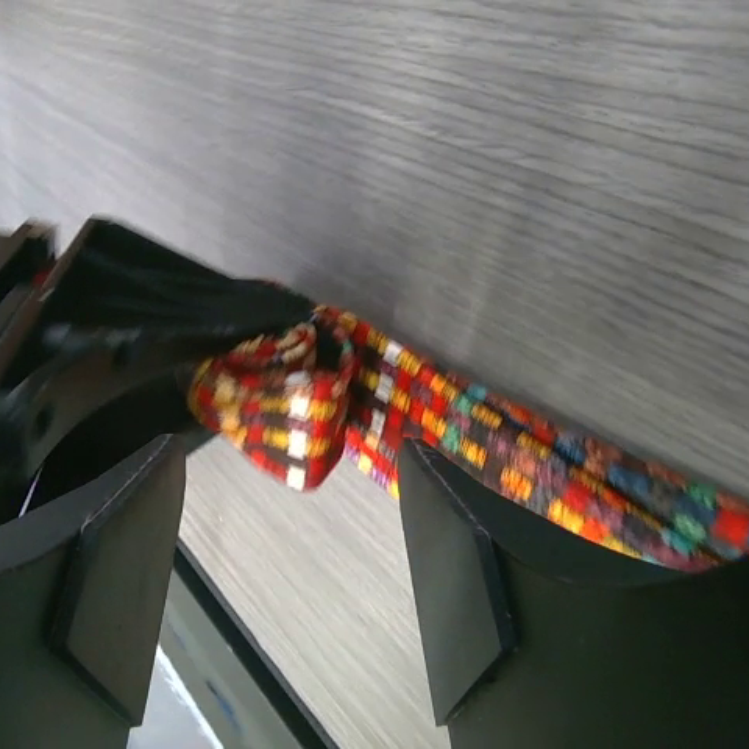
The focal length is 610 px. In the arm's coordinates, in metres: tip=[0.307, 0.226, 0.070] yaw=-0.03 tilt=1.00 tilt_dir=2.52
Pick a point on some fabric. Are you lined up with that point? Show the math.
Fabric: pixel (323, 390)
Spot straight below the gripper: (431, 394)
Gap right in the picture: about -0.019 m
Gap up in the picture: about 0.001 m
Picture right, in the arm's axes = (cos(yaw), sin(yaw)) = (cos(-0.03), sin(-0.03)) = (1.000, -0.030)
Picture up, in the arm's axes = (-sin(yaw), cos(yaw)) = (0.030, 1.000)
Move = gap right * picture right + gap up * picture up = -0.019 * (1.000, -0.030) + 0.001 * (0.030, 1.000) = (-0.019, 0.002) m
Goal = tip + move = (0.307, 0.226) + (-0.019, 0.002) = (0.288, 0.228) m
Length of the move = sqrt((-0.019)^2 + 0.002^2) = 0.019 m
Lined up (within 0.02 m)? 0.019 < 0.02, so yes
